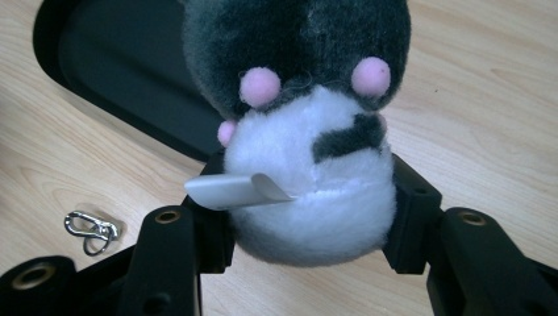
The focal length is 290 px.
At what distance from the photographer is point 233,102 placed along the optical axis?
0.07 meters

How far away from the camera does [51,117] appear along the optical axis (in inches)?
11.44

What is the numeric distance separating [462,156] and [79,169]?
34.9 centimetres

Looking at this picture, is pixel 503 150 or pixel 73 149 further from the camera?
pixel 73 149

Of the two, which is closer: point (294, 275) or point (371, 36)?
point (371, 36)

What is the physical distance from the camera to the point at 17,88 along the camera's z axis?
302 millimetres

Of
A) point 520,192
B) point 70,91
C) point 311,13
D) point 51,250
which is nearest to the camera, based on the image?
point 311,13

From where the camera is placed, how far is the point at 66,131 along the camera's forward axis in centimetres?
28.5

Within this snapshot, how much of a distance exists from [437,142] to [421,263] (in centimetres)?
19.5

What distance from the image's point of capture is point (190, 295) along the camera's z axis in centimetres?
4.9

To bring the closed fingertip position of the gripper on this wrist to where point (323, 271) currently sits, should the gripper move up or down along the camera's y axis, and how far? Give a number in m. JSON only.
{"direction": "down", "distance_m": 0.086}

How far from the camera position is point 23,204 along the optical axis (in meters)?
0.27

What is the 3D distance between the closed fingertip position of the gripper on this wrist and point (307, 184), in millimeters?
44

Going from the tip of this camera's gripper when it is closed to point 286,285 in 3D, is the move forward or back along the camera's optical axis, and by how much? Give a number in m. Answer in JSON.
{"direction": "forward", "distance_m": 0.120}

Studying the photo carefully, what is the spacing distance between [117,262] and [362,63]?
7.4 centimetres

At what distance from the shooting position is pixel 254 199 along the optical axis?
0.07m

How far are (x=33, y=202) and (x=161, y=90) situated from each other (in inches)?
6.40

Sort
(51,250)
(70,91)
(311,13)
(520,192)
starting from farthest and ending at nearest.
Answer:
(70,91) → (51,250) → (520,192) → (311,13)

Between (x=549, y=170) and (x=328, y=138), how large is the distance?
262 millimetres

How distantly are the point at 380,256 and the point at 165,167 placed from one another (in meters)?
0.20

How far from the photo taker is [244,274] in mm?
238

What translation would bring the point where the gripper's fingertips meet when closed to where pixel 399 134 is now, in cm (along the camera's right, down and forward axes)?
(9.6, -2.6, 13.5)

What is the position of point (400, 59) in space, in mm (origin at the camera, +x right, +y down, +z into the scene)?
(31, -25, 73)

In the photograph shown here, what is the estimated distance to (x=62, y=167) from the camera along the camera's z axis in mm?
277

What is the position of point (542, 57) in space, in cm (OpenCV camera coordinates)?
(23.1, -8.8, 24.9)

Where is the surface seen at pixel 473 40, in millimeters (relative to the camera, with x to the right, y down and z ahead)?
(178, -108, 259)
